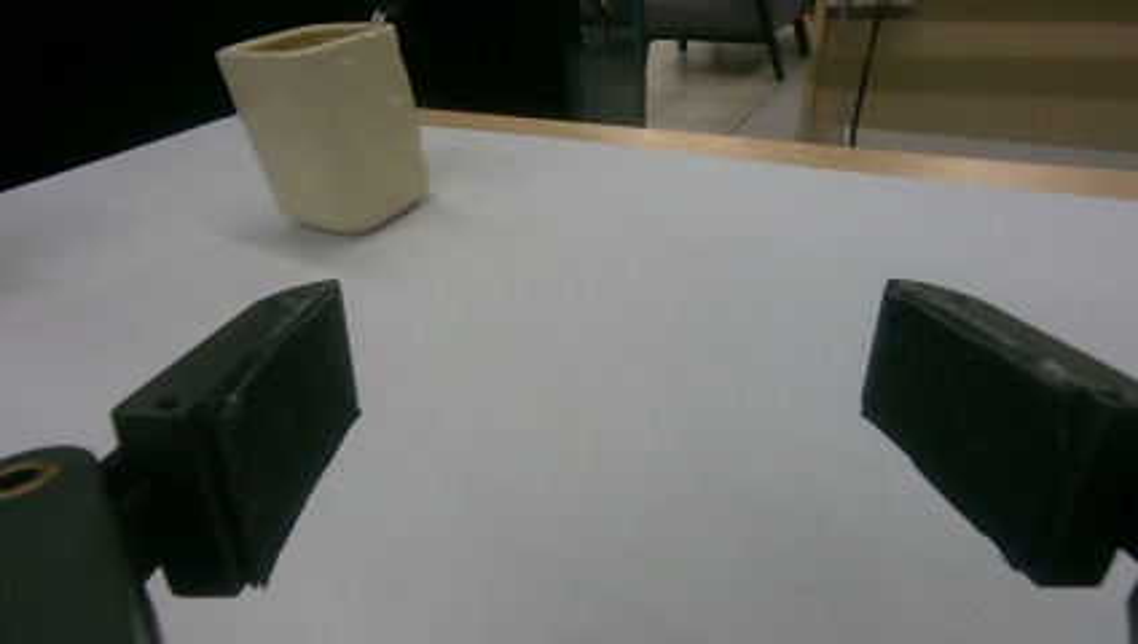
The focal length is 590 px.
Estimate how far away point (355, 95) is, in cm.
32.4
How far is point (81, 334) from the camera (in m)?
0.30
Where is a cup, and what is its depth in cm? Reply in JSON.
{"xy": [318, 84], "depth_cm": 30.8}
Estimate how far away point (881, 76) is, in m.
1.38
